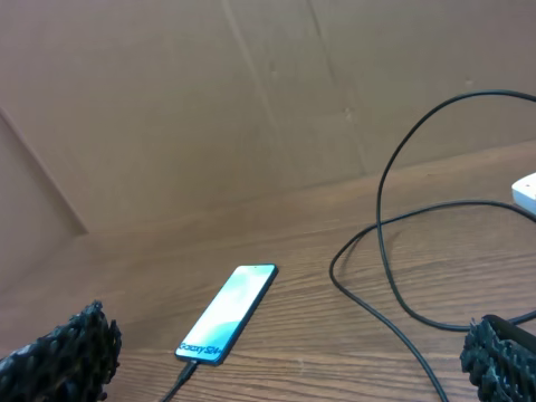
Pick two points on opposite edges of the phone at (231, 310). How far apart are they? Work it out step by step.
Real span ~ 15.4 cm
Edge pixels: (196, 359), (265, 265)
Span in the image = sqrt((265 - 196)**2 + (359 - 265)**2) = 117 px
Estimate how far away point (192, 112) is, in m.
0.713
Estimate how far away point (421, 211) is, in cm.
50.6
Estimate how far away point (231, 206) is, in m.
0.784
